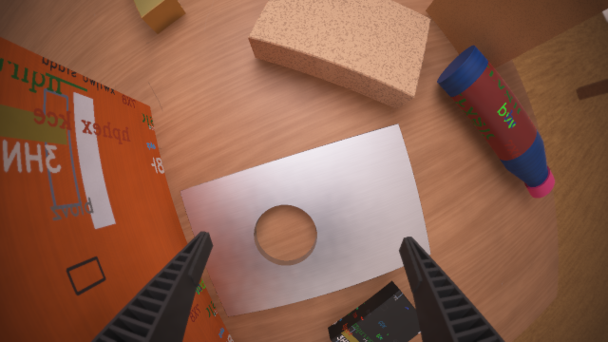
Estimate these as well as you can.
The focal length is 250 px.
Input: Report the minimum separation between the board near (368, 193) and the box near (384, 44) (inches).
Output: Approximately 0.5 inches
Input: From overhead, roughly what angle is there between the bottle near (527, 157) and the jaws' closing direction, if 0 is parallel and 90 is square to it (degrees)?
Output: Approximately 41°
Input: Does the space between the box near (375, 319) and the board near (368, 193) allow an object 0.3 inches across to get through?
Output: Yep
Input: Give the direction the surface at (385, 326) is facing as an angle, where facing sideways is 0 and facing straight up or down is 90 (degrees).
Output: Approximately 90°
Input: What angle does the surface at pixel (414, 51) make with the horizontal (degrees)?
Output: Approximately 0°
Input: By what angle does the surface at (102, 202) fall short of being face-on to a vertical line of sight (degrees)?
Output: Approximately 90°
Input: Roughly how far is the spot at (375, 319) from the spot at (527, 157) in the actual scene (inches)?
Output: Approximately 6.7 inches
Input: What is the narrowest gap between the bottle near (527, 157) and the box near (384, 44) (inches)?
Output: Approximately 0.9 inches
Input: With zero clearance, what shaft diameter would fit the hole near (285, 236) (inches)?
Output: Approximately 1.7 inches
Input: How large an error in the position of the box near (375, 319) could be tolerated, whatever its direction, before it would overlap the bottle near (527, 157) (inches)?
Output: Approximately 5.2 inches
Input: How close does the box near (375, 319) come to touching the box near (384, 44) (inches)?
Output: Approximately 5.2 inches
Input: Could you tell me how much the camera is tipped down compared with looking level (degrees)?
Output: Approximately 89°
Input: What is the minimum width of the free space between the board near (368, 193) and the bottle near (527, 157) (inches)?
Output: Approximately 1.9 inches
